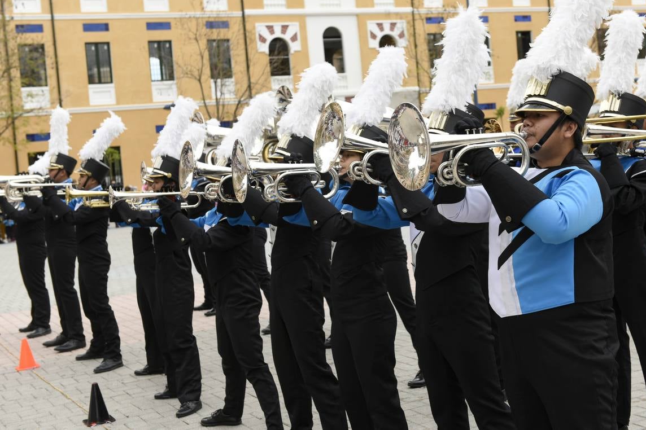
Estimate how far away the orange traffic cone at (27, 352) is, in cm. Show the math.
Endpoints: (25, 338), (25, 370)
True span ≈ 38.4 cm
Span in pixels = 370 - 338 = 32 px
Focal length ≈ 780 px
Depth = focal length * true span / span in pixels = 780 * 38.4 / 32 = 936.0 cm
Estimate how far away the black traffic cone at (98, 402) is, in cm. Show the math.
Endpoints: (96, 382), (96, 425)
True span ≈ 37.8 cm
Span in pixels = 425 - 382 = 43 px
Depth = focal length * true span / span in pixels = 780 * 37.8 / 43 = 685.7 cm
